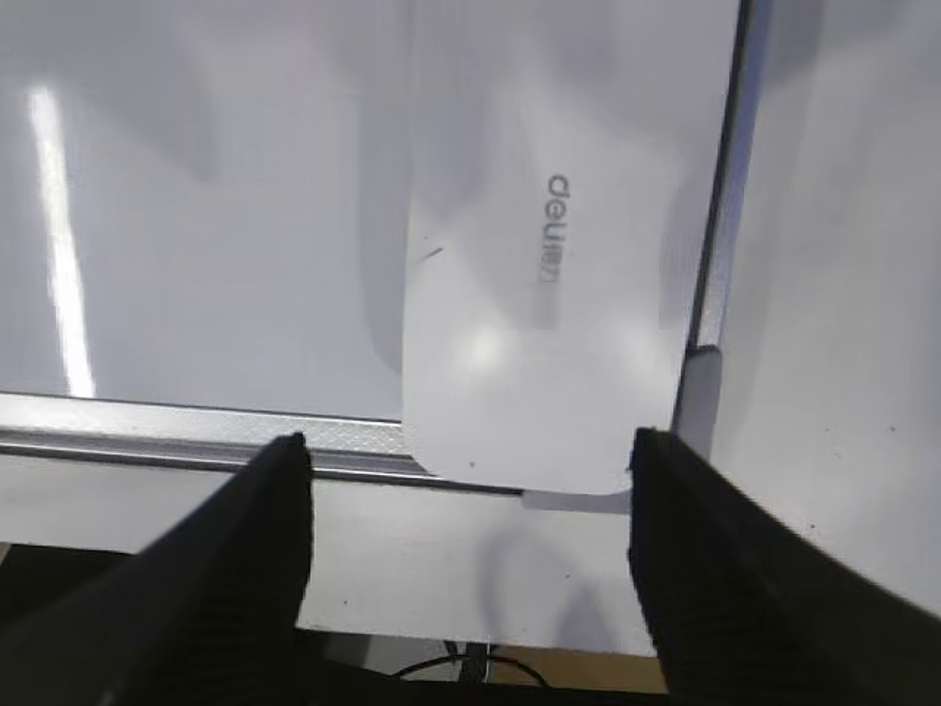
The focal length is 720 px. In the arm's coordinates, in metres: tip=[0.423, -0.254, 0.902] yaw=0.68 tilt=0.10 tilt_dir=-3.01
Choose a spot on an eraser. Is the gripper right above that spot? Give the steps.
Eraser: pixel (544, 278)
Spot straight below the gripper: (479, 362)
Gap right in the image ≈ 0.014 m
Gap up in the image ≈ 0.021 m
Image right, in the arm's axes = (cos(yaw), sin(yaw)) = (cos(0.68), sin(0.68)) = (0.778, 0.629)
Image up, in the arm's axes = (-sin(yaw), cos(yaw)) = (-0.629, 0.778)
Move = gap right × image right + gap up × image up = 0.014 × (0.778, 0.629) + 0.021 × (-0.629, 0.778) = (-0.002, 0.025) m
New position = tip + move = (0.423, -0.254) + (-0.002, 0.025) = (0.421, -0.229) m
Distance to move = √((-0.002)² + 0.025²) = 0.025 m
Lined up (within 0.02 m)? 0.025 ≥ 0.02, so no
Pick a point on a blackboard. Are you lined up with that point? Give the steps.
Blackboard: pixel (205, 219)
Spot straight below the gripper: (479, 362)
Gap right in the image ≈ -0.075 m
Gap up in the image ≈ 0.023 m
Image right, in the arm's axes = (cos(yaw), sin(yaw)) = (cos(0.68), sin(0.68)) = (0.778, 0.629)
Image up, in the arm's axes = (-sin(yaw), cos(yaw)) = (-0.629, 0.778)
Move = gap right × image right + gap up × image up = -0.075 × (0.778, 0.629) + 0.023 × (-0.629, 0.778) = (-0.073, -0.029) m
New position = tip + move = (0.423, -0.254) + (-0.073, -0.029) = (0.350, -0.283) m
Distance to move = √((-0.073)² + (-0.029)²) = 0.079 m
Lined up (within 0.02 m)? 0.079 ≥ 0.02, so no
